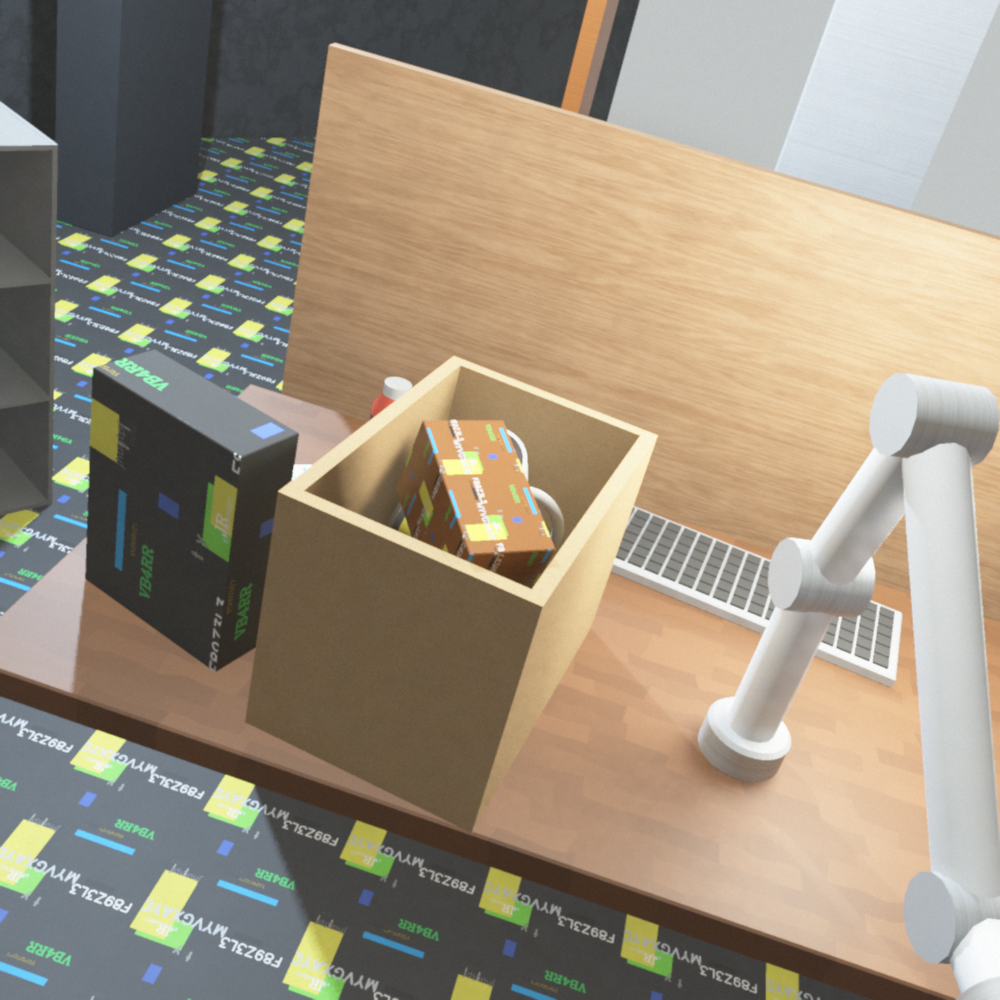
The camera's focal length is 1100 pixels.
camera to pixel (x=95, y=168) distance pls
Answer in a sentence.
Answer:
The distance between the lens and pixel (x=95, y=168) is 3.341 m.
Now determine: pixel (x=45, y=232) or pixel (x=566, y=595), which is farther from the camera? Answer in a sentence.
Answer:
Of the pair pixel (x=45, y=232) and pixel (x=566, y=595), the one farther out is pixel (x=45, y=232).
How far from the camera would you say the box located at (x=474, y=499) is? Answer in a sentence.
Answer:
From the lens, the box located at (x=474, y=499) is about 0.767 m away.
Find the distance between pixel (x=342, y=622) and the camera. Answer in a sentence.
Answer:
The estimated depth of pixel (x=342, y=622) from the camera is 0.785 m.
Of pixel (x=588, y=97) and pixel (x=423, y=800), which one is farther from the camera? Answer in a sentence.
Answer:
Between pixel (x=423, y=800) and pixel (x=588, y=97), the object deeper in the scene is pixel (x=588, y=97).
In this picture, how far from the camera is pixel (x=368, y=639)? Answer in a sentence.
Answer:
Pixel (x=368, y=639) appears at a camera distance of 0.783 m.
